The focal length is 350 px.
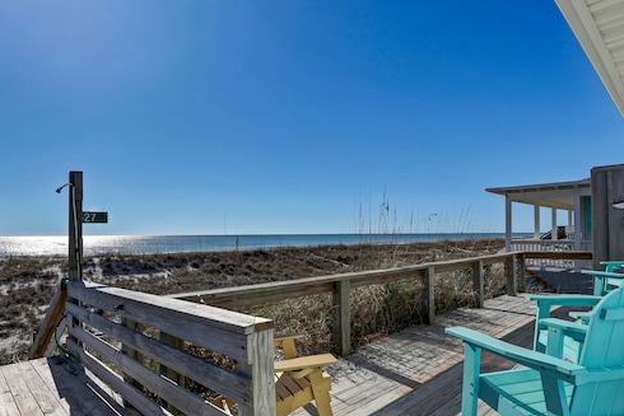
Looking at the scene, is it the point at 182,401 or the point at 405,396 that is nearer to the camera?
the point at 182,401

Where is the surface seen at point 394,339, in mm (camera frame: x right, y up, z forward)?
(830, -1374, 3616)

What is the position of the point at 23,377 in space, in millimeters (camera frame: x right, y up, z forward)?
(-2350, -1381, 2497)

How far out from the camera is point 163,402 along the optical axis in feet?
7.30

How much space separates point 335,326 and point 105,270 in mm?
14771

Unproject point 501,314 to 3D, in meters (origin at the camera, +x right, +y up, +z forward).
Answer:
(2.42, -1.42, 4.71)

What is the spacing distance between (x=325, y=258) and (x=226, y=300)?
52.2 feet

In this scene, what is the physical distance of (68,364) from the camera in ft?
8.94

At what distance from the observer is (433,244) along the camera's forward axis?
52.4 feet

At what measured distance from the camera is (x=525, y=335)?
3.83 m

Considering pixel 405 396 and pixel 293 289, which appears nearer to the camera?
pixel 405 396

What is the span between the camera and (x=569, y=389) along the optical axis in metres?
1.26

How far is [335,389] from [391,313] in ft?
5.62

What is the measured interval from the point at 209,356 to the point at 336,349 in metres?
1.17

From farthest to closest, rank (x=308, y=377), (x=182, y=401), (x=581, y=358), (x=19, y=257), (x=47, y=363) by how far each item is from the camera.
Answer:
(x=19, y=257) → (x=47, y=363) → (x=308, y=377) → (x=182, y=401) → (x=581, y=358)

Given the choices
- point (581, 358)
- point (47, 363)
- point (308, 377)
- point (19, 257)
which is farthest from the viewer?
point (19, 257)

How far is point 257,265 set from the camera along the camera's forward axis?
17623 millimetres

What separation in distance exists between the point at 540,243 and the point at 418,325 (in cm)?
809

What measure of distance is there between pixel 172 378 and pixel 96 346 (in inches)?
29.1

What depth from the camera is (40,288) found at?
11.0 metres

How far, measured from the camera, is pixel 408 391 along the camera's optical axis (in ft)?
7.99

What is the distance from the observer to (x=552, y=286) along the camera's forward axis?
30.2 feet
